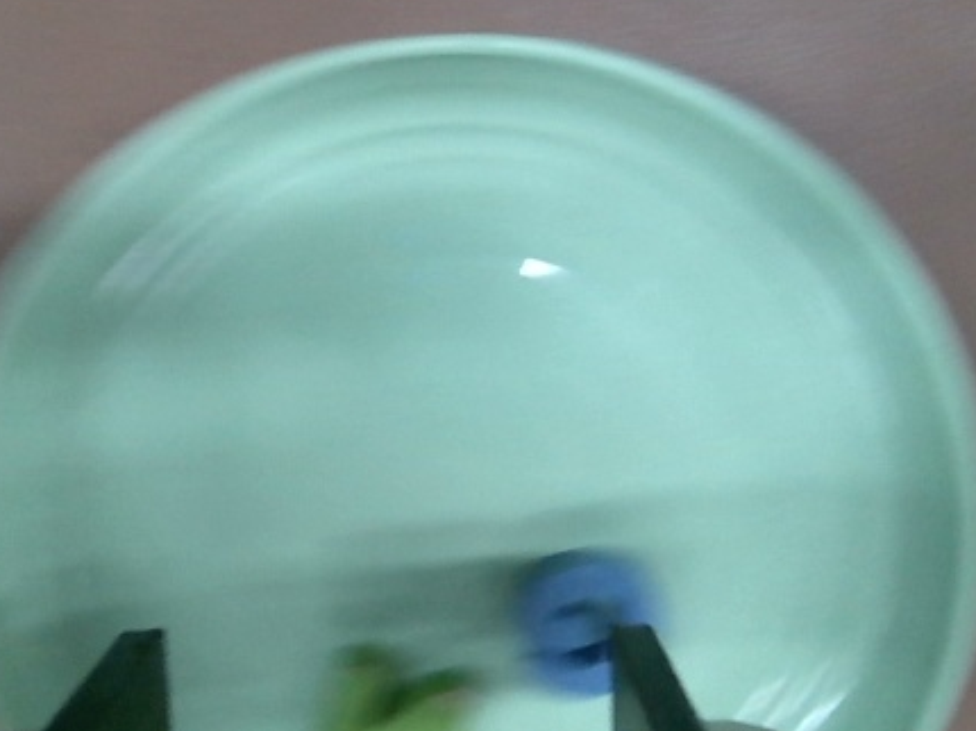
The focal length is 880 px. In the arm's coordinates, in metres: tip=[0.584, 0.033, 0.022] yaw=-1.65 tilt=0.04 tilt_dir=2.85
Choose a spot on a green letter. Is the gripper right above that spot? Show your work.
Green letter: at (396, 716)
Spot straight below the gripper: (395, 590)
Error right in the image: about 0.000 m
Error up in the image: about -0.028 m
Image right, in the arm's axes = (cos(yaw), sin(yaw)) = (cos(-1.65), sin(-1.65)) = (-0.079, -0.997)
Image up, in the arm's axes = (-sin(yaw), cos(yaw)) = (0.997, -0.079)
Move = error right * image right + error up * image up = 0.000 * (-0.079, -0.997) + (-0.028) * (0.997, -0.079) = (-0.028, 0.002) m
Goal = tip + move = (0.584, 0.033) + (-0.028, 0.002) = (0.556, 0.035) m
Distance to move = sqrt((-0.028)^2 + 0.002^2) = 0.028 m
Lined up (within 0.02 m)? 0.028 >= 0.02, so no
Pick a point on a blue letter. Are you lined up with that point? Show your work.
Blue letter: at (575, 614)
Spot straight below the gripper: (395, 590)
Error right in the image: about 0.039 m
Error up in the image: about -0.005 m
Image right, in the arm's axes = (cos(yaw), sin(yaw)) = (cos(-1.65), sin(-1.65)) = (-0.079, -0.997)
Image up, in the arm's axes = (-sin(yaw), cos(yaw)) = (0.997, -0.079)
Move = error right * image right + error up * image up = 0.039 * (-0.079, -0.997) + (-0.005) * (0.997, -0.079) = (-0.008, -0.038) m
Goal = tip + move = (0.584, 0.033) + (-0.008, -0.038) = (0.576, -0.005) m
Distance to move = sqrt((-0.008)^2 + (-0.038)^2) = 0.039 m
Lined up (within 0.02 m)? 0.039 >= 0.02, so no
